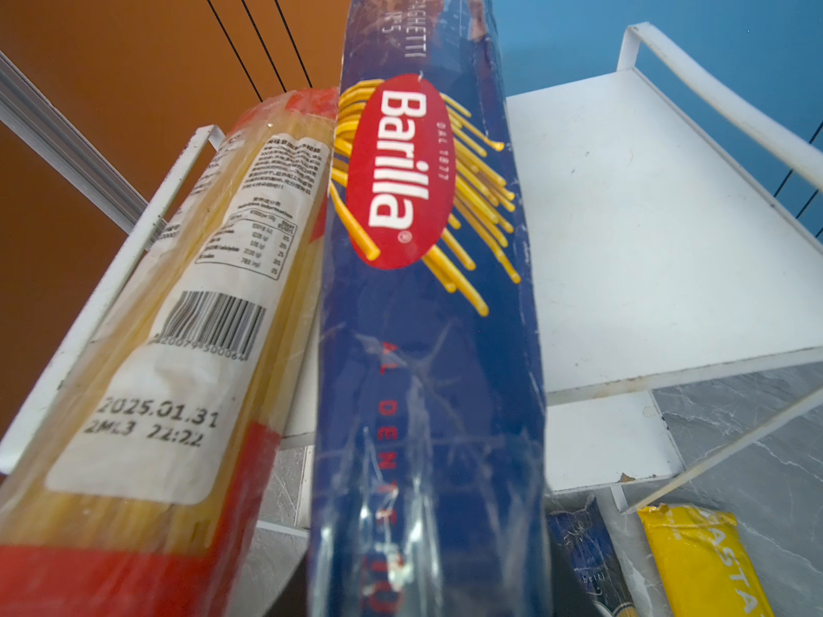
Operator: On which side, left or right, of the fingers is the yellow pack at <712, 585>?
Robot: Right.
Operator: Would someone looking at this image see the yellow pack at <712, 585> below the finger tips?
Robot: Yes.
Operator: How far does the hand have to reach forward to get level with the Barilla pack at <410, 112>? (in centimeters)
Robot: Still 6.0 centimeters.
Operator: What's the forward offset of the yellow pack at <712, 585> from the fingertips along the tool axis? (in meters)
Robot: About 0.102 meters along the axis.
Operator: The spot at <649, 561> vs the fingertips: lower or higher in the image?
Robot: In the image, the spot at <649, 561> appears lower than the fingertips.
